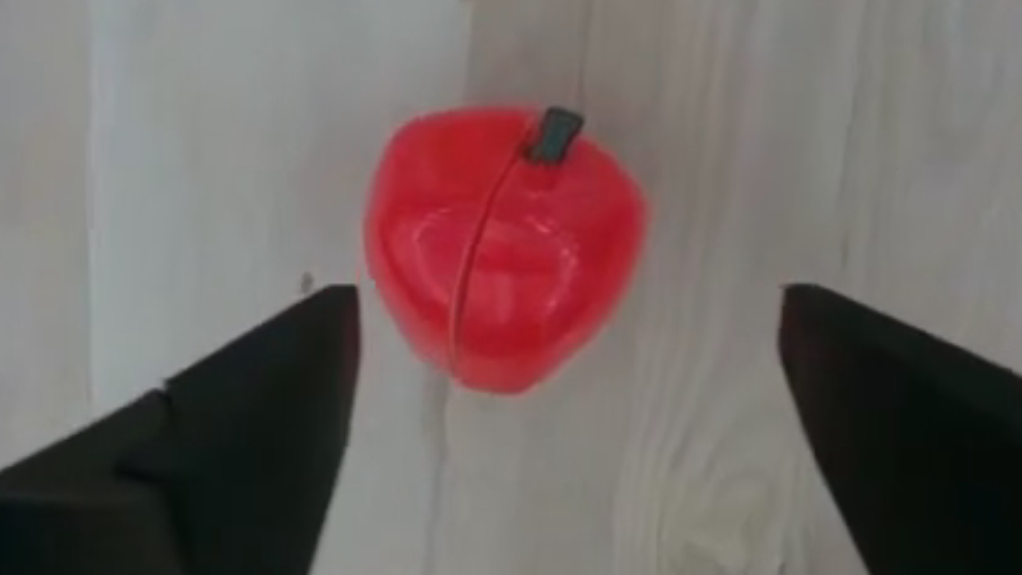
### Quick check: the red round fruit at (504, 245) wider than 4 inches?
nope

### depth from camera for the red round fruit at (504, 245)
The camera is 15.3 centimeters from the red round fruit at (504, 245).

